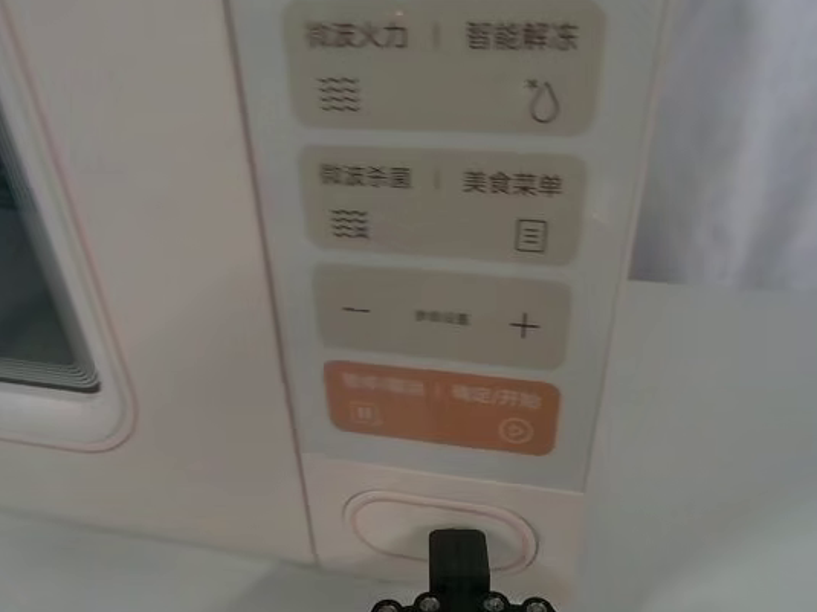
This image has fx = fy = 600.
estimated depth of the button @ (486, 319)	14 centimeters
